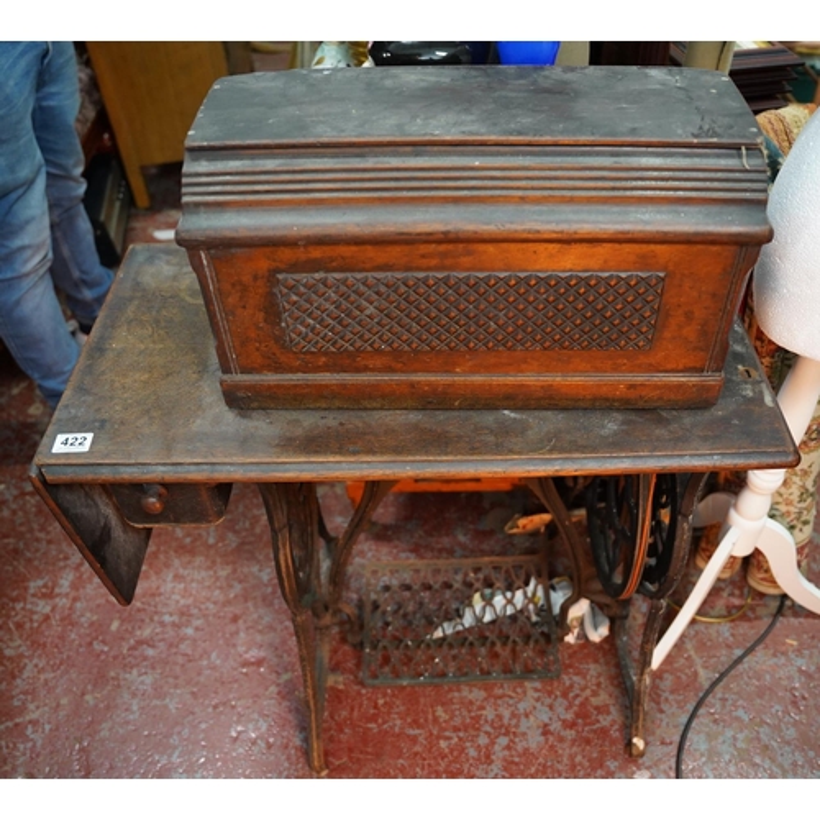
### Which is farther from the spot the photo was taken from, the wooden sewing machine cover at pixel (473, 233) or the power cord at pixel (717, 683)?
the power cord

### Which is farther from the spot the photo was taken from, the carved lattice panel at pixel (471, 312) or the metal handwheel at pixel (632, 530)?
the metal handwheel

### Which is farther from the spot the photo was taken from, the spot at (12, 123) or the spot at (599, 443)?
the spot at (12, 123)

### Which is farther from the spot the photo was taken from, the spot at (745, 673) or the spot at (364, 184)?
the spot at (745, 673)

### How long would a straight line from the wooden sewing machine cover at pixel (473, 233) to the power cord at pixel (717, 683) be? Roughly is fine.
0.8 metres

